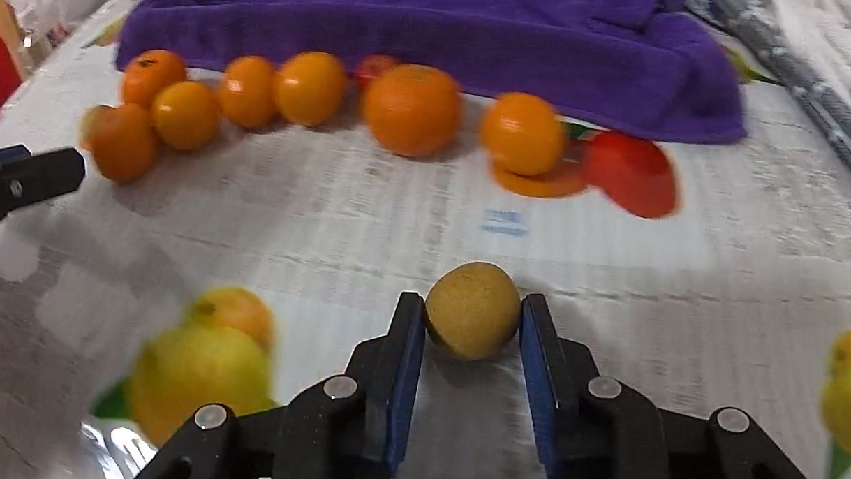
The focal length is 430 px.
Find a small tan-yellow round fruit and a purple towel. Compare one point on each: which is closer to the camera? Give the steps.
Small tan-yellow round fruit: at (472, 303), depth ≈ 10.5 cm
Purple towel: at (507, 26), depth ≈ 18.3 cm
Compare the depths: 10.5 < 18.3
Closer: small tan-yellow round fruit
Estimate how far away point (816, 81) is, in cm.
20.9
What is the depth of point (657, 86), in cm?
18.0
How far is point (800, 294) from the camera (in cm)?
13.8
